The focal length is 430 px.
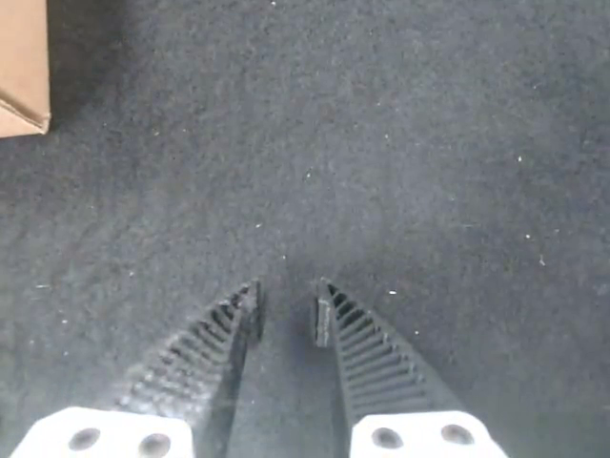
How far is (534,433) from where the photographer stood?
13.3 cm

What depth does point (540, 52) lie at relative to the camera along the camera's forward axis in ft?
0.49

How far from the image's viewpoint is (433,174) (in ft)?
0.49

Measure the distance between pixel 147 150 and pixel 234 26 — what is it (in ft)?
0.18

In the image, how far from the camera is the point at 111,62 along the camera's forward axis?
154 mm

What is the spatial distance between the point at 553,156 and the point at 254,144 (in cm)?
10.2

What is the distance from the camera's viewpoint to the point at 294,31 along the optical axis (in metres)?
0.15

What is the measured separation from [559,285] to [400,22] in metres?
0.10

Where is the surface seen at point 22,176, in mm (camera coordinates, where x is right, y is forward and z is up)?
(-95, 150, 17)

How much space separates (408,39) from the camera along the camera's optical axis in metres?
0.15

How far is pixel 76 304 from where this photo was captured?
137 mm

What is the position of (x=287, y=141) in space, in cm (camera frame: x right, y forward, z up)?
(-0.4, 15.1, 2.9)

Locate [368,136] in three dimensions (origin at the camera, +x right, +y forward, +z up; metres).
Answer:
(0.024, 0.150, 0.030)

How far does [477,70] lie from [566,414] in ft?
0.38

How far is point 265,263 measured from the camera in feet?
0.45

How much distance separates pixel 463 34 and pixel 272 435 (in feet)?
0.49

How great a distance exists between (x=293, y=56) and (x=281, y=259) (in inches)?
2.85

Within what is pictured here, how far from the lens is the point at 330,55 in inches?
6.05
